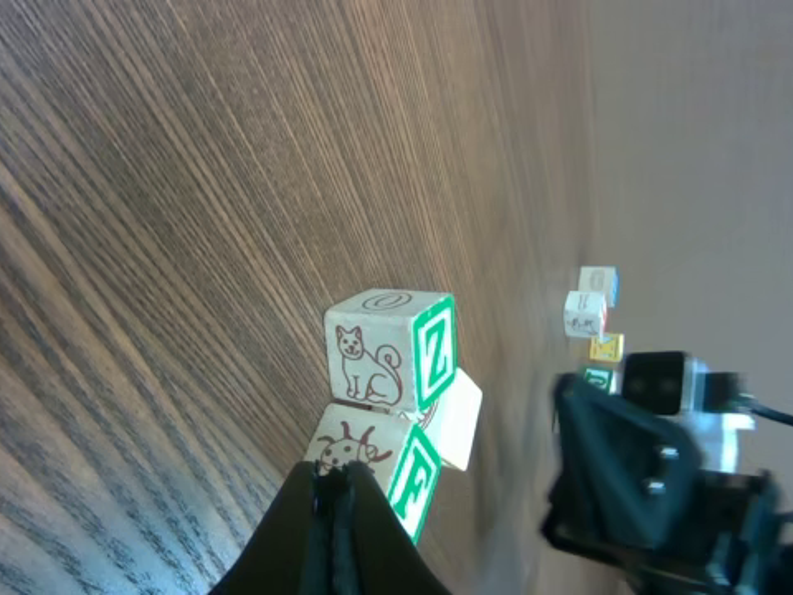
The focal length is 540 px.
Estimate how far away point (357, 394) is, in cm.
16.5
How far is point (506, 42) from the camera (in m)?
0.292
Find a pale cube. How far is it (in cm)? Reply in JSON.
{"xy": [587, 303], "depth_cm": 45.6}
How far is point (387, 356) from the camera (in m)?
0.155
